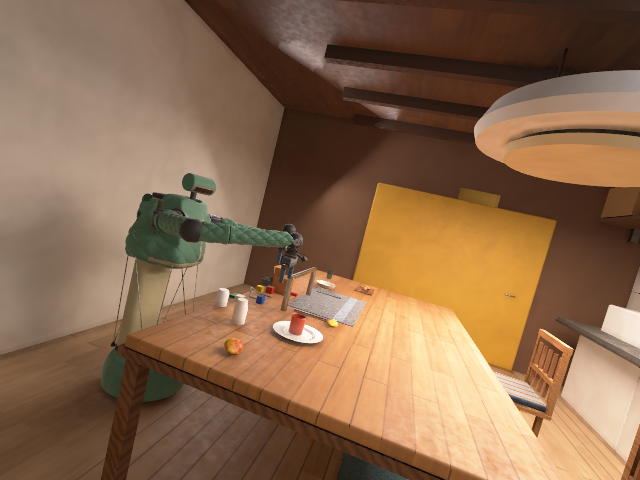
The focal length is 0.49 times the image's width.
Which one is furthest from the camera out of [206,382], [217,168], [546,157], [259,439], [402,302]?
[217,168]

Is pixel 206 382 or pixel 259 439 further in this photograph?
pixel 259 439

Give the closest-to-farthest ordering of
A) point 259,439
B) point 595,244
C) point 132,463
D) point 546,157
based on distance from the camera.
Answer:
1. point 132,463
2. point 259,439
3. point 546,157
4. point 595,244

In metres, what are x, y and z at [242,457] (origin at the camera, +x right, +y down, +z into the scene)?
(-0.439, 1.232, 1.837)

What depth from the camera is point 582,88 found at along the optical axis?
167.3 centimetres

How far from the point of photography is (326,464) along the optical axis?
6.366 feet

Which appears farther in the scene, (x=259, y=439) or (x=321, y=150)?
(x=321, y=150)

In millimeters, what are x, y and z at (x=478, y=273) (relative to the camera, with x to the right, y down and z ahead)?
(2191, 463, 4482)

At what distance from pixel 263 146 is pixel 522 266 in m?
4.032

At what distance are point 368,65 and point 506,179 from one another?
107.16 inches

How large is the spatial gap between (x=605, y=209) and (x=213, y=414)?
4.983 meters

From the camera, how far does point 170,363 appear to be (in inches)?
49.73

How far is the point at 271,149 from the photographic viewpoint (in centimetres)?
520.6

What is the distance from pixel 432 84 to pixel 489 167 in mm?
1846

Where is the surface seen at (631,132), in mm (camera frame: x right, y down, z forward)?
(1680, -580, 1748)

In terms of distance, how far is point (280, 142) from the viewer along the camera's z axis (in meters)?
5.291

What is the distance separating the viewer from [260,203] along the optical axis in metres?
5.326

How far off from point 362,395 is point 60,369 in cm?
213.8

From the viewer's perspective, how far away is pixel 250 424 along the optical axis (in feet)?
6.957

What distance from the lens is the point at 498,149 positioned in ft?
8.439

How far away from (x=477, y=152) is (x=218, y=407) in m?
4.426

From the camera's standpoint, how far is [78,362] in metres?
2.315

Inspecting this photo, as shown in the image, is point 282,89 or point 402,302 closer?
point 402,302
